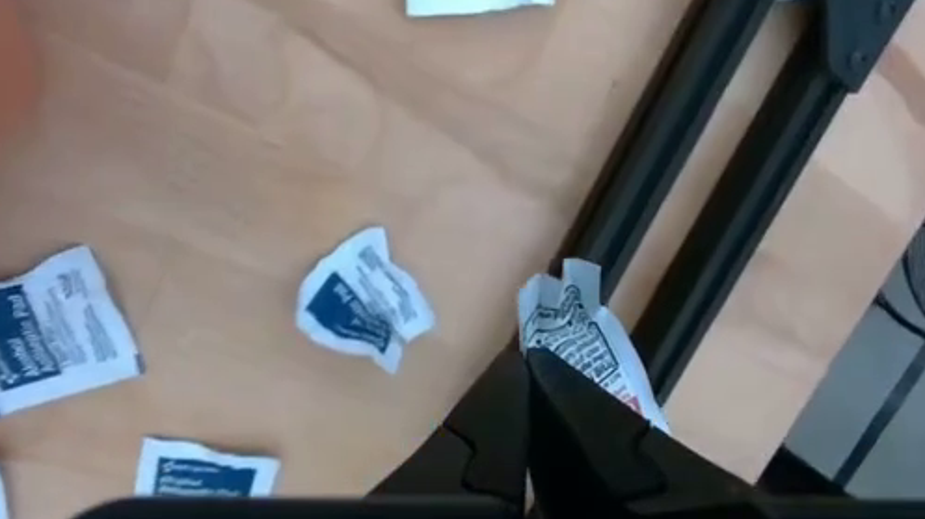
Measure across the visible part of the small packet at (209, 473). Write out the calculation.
True size ≈ 5.1 cm
Endpoints: (139, 466), (274, 481)
Apparent size = √((274 - 139)² + (481 - 466)²) = 136 px
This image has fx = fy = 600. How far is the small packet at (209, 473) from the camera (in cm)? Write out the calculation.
Depth = focal length · true size / apparent size = 600 · 5.1 / 136 = 22.5 cm
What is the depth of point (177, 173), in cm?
19.8
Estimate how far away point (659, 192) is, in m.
0.243
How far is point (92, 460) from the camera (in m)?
0.219
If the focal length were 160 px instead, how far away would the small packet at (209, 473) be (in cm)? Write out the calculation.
Depth = focal length · true size / apparent size = 160 · 5.1 / 136 = 6.0 cm
